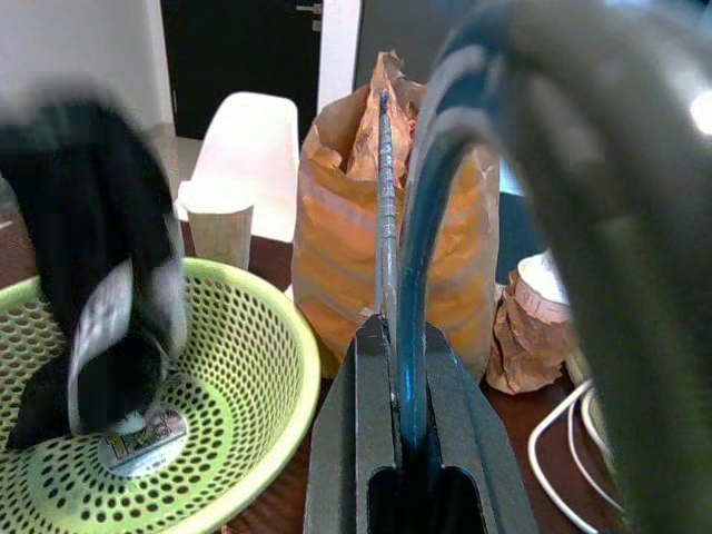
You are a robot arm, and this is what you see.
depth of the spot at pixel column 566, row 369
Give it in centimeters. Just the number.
49.5
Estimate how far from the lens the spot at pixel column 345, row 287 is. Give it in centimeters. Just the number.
35.6
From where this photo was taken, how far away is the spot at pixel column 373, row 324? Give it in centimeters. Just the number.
9.2
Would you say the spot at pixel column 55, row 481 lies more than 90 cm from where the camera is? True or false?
false
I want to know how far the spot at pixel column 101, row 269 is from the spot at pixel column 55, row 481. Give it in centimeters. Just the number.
18.7
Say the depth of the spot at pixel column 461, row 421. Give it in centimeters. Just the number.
6.8
